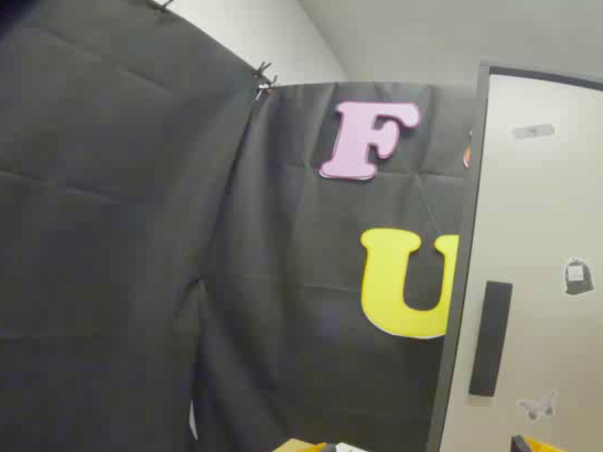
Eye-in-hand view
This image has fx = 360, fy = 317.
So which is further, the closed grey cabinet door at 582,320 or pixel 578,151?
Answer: pixel 578,151
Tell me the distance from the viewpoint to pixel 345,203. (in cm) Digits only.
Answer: 96.9
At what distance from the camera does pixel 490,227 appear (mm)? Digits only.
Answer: 382
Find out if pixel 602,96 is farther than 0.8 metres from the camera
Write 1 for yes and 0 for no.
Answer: 0
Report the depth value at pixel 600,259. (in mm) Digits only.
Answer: 308
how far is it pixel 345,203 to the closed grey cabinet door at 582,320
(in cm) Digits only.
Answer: 72.4
